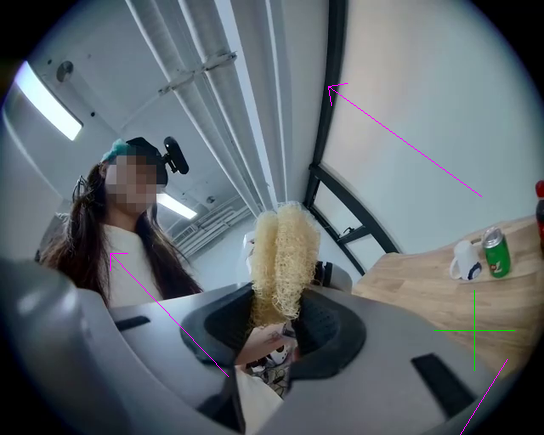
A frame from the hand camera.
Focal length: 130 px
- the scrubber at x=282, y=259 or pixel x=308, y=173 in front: The scrubber at x=282, y=259.
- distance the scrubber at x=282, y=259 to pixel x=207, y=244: 344.8 centimeters.
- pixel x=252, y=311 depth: 9.1 centimeters.
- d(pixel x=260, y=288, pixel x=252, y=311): 2.3 centimeters.
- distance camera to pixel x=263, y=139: 94.2 centimeters.
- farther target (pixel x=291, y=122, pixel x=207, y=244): Pixel x=207, y=244.
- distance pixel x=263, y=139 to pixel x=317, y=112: 46.2 centimeters.
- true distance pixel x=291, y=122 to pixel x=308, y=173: 79.5 centimeters.
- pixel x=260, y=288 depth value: 9.1 centimeters.
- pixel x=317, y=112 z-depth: 75.9 centimeters.
